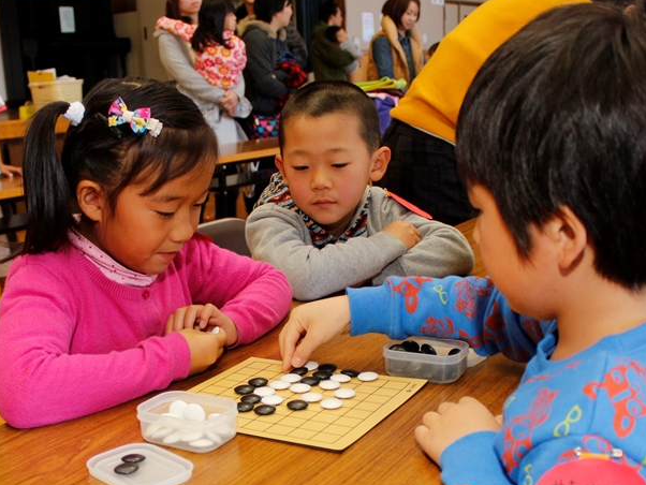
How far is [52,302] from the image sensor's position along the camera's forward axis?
1.16m

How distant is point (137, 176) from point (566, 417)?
2.75 feet

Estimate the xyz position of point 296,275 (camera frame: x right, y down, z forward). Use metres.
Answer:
(-0.06, 0.07, 1.56)

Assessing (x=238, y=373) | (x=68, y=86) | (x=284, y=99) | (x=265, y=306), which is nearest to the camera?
(x=238, y=373)

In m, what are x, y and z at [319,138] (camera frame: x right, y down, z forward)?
(-0.01, -0.24, 1.70)

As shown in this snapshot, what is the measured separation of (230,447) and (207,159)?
1.96ft

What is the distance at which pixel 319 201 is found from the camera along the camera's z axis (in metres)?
1.70

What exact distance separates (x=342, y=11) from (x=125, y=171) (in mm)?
8388

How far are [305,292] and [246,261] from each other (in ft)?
0.46

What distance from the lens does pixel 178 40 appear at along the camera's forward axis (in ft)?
17.2

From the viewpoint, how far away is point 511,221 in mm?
730

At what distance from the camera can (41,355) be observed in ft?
3.40

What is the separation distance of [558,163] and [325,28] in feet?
23.6

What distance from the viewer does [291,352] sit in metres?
1.11

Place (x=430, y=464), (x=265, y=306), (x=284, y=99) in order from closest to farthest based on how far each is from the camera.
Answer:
(x=430, y=464)
(x=265, y=306)
(x=284, y=99)

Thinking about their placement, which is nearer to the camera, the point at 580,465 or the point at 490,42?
the point at 580,465

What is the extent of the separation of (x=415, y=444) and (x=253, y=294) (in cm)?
61

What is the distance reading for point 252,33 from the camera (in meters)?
5.61

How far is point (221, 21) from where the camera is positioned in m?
5.06

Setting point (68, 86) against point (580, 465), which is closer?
point (580, 465)

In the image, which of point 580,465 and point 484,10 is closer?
point 580,465

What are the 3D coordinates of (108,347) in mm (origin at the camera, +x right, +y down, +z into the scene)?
(-378, 185, 1314)

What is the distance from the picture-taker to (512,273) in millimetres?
766
